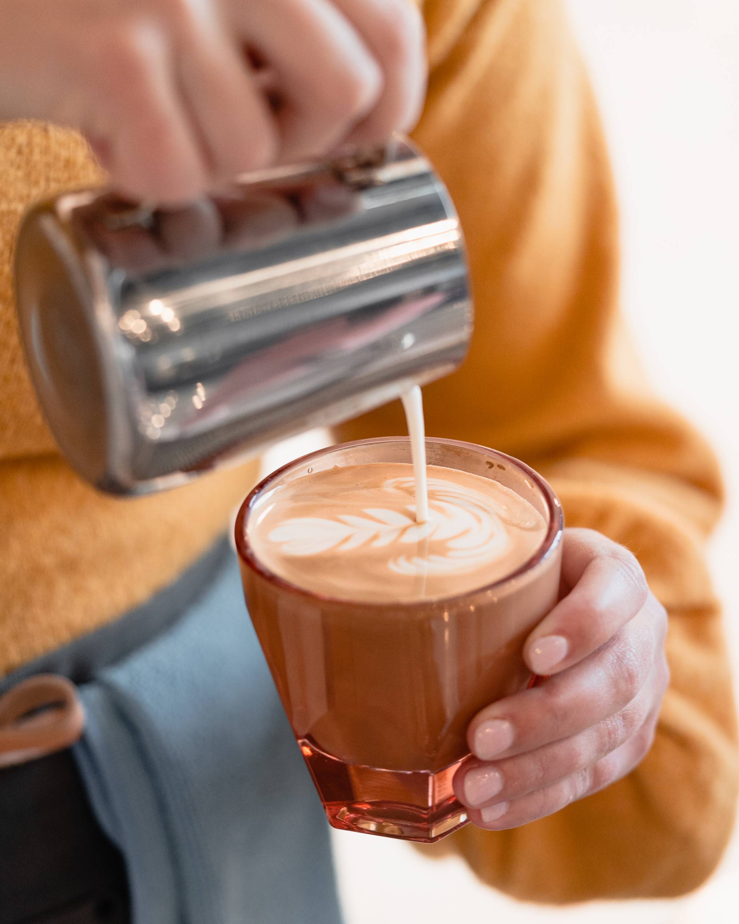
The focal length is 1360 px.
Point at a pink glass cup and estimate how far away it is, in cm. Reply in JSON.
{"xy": [396, 657], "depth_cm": 34.0}
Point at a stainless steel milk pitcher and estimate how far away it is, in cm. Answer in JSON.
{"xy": [237, 312], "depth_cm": 29.6}
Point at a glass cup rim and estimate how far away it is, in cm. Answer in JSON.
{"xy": [406, 605], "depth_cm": 33.3}
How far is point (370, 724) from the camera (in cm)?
35.6
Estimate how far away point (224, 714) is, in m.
0.476
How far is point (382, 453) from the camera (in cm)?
40.8
